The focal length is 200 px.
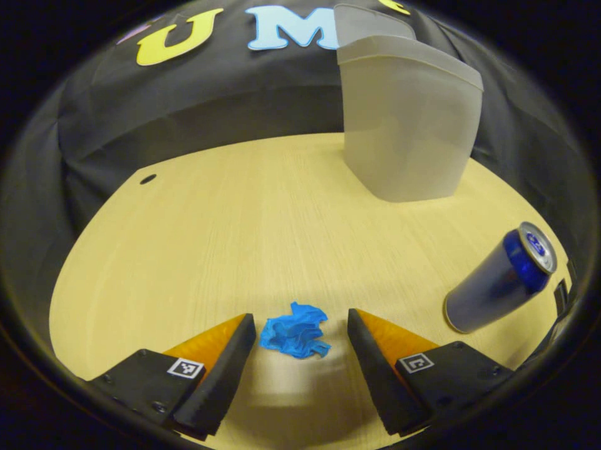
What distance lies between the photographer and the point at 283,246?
0.235 meters

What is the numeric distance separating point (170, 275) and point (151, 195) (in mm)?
311

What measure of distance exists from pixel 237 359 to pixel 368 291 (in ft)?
0.457

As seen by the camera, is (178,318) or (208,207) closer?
(178,318)

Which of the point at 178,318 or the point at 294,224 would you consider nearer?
the point at 178,318

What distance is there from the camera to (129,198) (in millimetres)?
388

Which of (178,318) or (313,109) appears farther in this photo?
(313,109)

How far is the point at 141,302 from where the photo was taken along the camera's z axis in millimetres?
166

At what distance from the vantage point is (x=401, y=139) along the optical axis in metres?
0.216

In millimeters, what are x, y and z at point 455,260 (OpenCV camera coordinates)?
(200, 49, 197)

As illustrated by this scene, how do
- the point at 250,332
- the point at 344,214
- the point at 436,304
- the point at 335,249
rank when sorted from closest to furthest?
1. the point at 250,332
2. the point at 436,304
3. the point at 335,249
4. the point at 344,214

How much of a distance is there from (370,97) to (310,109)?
0.439 meters

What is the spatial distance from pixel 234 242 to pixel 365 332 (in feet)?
0.635

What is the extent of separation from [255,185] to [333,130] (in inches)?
18.48

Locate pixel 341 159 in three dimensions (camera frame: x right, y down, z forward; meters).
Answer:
(0.097, -0.175, 0.442)

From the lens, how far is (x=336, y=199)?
309mm

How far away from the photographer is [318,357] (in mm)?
129

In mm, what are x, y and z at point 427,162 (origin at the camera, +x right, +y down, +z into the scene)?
(191, -110, 245)

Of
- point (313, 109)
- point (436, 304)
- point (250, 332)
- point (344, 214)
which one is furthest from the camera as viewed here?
point (313, 109)

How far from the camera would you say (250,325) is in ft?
0.428

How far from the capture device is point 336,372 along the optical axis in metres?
0.116

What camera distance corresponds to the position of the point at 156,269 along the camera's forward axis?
208 mm

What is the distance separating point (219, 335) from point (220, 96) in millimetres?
715
